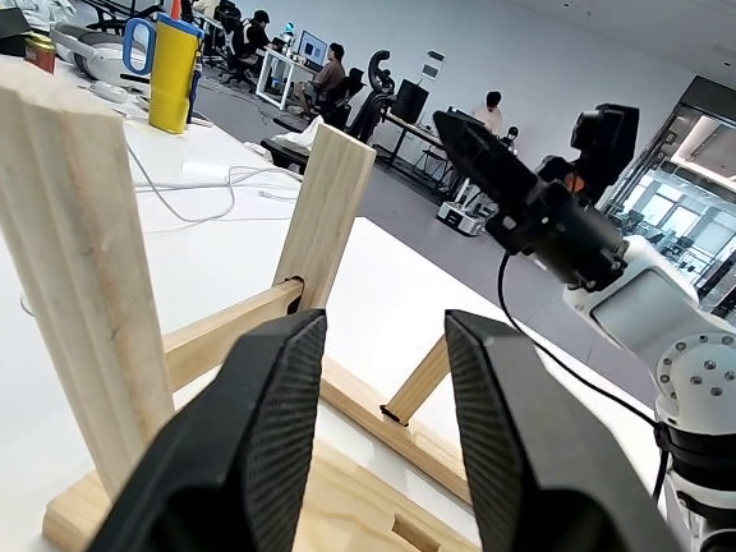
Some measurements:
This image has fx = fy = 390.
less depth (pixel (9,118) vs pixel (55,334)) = pixel (9,118)
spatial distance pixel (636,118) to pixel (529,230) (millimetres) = 81
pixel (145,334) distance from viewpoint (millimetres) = 128
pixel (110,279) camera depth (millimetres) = 110
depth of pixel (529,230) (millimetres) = 239
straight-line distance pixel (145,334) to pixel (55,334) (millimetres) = 30
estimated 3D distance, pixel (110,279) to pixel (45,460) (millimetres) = 210
